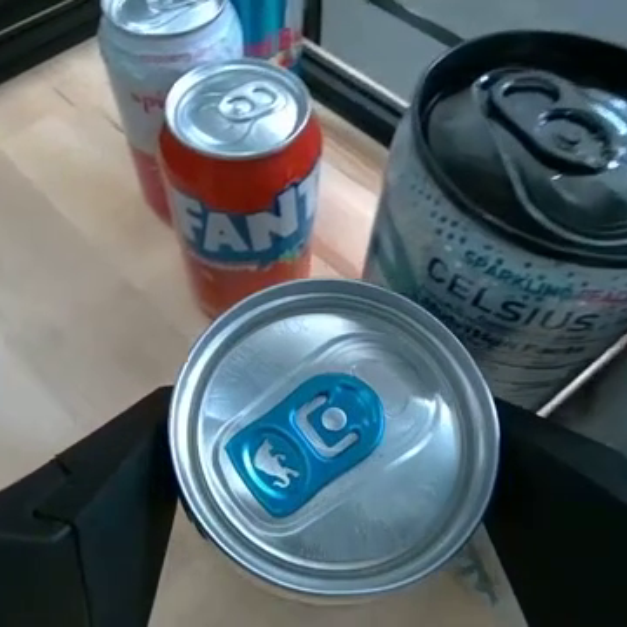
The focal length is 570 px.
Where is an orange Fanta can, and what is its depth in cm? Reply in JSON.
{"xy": [241, 171], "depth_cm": 20.4}
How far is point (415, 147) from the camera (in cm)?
9.2
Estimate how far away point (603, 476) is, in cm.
7.0
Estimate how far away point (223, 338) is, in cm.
9.9
